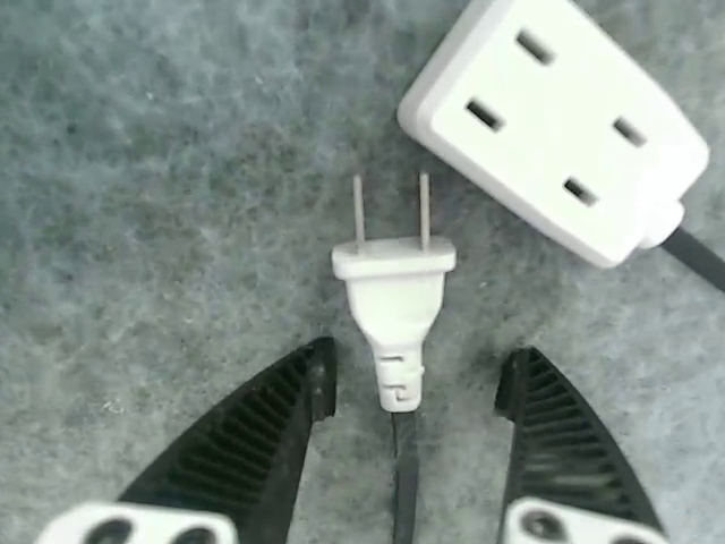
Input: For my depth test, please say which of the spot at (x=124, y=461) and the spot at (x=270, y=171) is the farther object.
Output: spot at (x=124, y=461)
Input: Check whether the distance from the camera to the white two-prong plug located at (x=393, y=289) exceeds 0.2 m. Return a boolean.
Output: false
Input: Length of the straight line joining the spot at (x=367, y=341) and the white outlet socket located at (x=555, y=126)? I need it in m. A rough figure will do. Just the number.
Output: 0.06
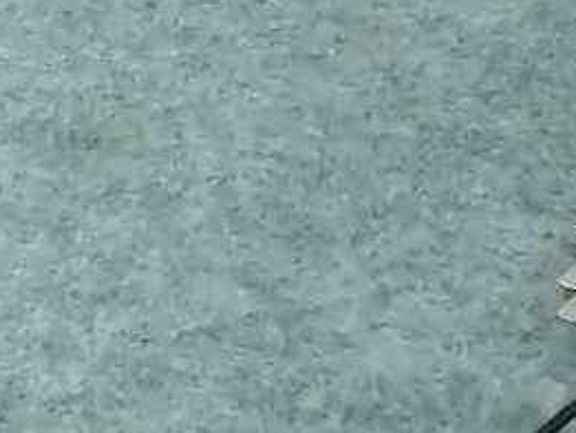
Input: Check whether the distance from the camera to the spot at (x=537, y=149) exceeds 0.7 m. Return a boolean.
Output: false
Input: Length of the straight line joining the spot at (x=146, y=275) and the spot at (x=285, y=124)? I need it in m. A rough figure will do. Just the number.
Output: 0.07
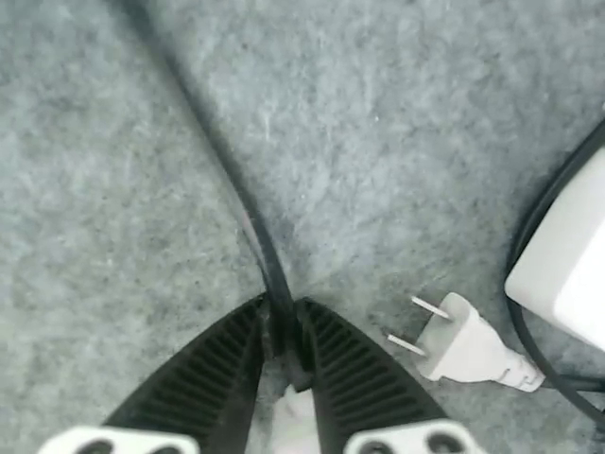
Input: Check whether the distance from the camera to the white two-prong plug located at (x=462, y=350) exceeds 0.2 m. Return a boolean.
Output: false
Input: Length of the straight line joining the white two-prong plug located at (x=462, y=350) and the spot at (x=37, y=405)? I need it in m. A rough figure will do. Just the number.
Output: 0.12
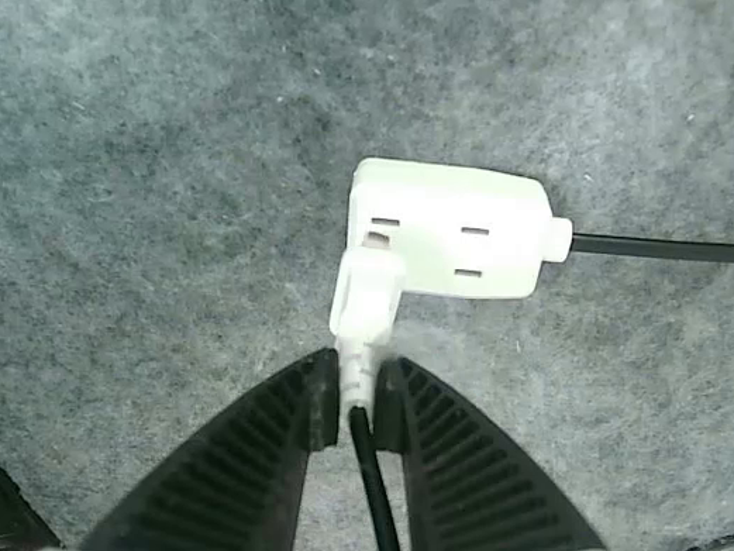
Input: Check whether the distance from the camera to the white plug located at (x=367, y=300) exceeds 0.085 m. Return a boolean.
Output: true
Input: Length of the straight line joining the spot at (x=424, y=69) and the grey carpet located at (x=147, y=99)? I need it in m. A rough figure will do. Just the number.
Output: 0.07
